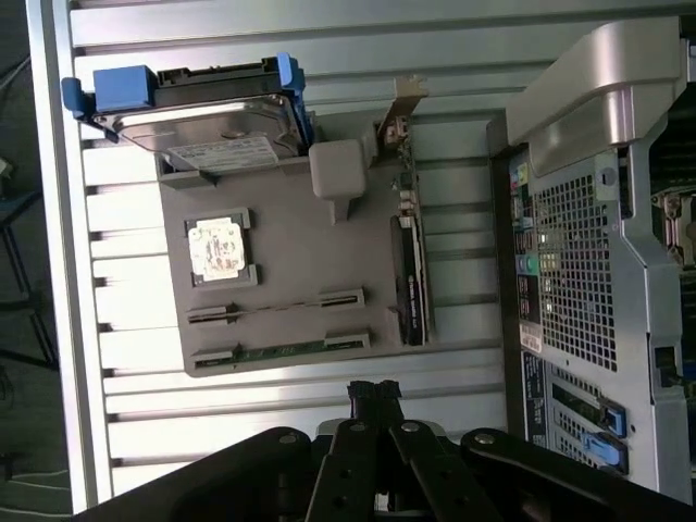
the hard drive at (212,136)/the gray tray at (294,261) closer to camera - the hard drive
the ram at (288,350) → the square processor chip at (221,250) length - 99mm
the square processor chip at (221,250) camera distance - 347mm
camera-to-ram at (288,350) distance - 353mm
